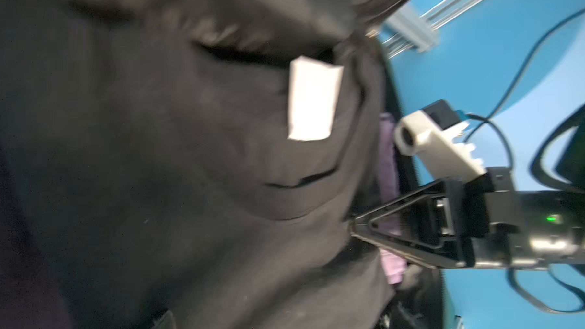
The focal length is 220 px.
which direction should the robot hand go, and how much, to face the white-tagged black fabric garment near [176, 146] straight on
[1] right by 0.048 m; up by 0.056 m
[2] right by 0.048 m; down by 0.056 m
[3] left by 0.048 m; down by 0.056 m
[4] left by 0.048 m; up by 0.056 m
[4]
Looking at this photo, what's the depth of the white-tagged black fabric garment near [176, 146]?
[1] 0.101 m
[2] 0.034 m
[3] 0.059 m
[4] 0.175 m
[1]
